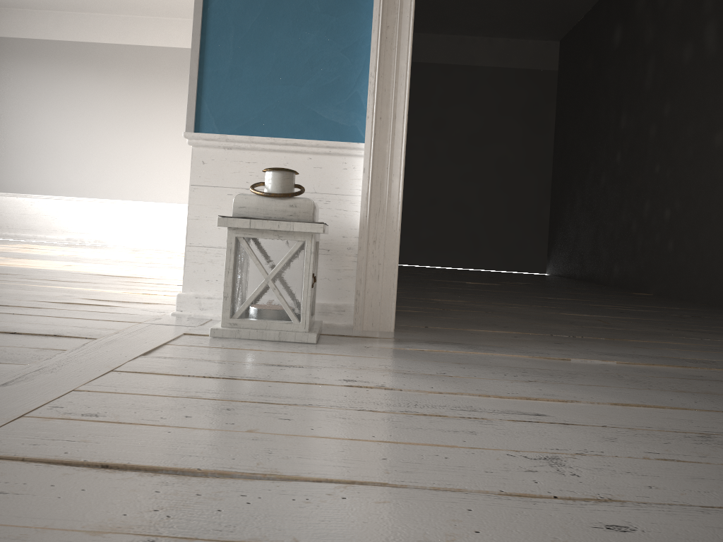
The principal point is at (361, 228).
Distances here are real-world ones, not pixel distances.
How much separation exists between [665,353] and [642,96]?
4103mm

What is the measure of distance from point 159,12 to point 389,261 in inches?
279

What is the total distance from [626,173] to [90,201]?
20.9ft

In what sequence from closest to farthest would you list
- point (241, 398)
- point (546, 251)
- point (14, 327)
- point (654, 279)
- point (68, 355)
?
point (241, 398)
point (68, 355)
point (14, 327)
point (654, 279)
point (546, 251)

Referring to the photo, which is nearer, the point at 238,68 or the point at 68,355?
the point at 68,355

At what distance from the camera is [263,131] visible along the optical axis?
203 centimetres

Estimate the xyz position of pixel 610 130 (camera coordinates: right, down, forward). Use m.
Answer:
(2.43, -0.96, 6.10)

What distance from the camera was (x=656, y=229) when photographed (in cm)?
498

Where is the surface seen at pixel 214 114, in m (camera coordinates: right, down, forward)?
(-0.48, -0.37, 2.03)

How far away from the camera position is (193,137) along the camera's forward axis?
6.58 ft

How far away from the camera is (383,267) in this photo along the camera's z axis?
1986 millimetres

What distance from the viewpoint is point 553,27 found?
757 centimetres

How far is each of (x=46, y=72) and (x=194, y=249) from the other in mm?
7351

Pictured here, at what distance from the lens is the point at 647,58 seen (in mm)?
5353

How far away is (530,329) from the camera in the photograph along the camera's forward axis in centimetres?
225

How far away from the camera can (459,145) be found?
803 cm

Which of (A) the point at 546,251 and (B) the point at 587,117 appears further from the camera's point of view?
(A) the point at 546,251

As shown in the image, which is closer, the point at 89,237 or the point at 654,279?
the point at 654,279

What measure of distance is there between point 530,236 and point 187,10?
517cm

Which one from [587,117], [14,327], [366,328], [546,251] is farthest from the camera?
[546,251]

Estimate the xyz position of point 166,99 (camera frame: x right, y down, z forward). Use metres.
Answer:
(-2.53, -1.66, 8.09)

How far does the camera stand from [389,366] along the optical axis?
143 cm

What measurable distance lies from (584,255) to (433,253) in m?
2.00
